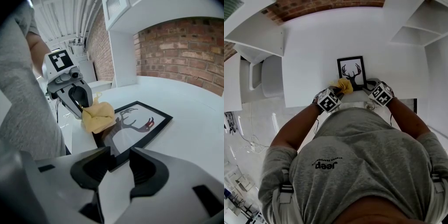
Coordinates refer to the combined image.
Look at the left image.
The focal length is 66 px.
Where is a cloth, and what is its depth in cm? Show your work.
Position in the image: (98, 116)
Edge pixels: (85, 129), (110, 104)
Span in the image = √((110 − 85)² + (129 − 104)²) = 35 px
Actual span ≈ 9.1 cm
Depth = focal length × actual span ÷ span in the image = 66 × 9.1 ÷ 35 = 17.2 cm
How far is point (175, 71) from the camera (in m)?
0.35
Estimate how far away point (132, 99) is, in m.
0.32
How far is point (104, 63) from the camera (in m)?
1.26
